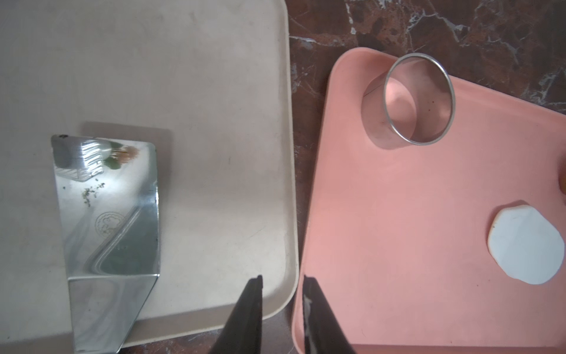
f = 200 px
the beige tray at [169, 73] vertical displacement from gripper boresight, wrist camera = up by 8.5 cm
the dough at [511, 240] along-axis offset from fingertips = 10.7 cm
the pink tray at [415, 285] L/R of the gripper = right
required lateral move for the beige tray at [169, 73] = left
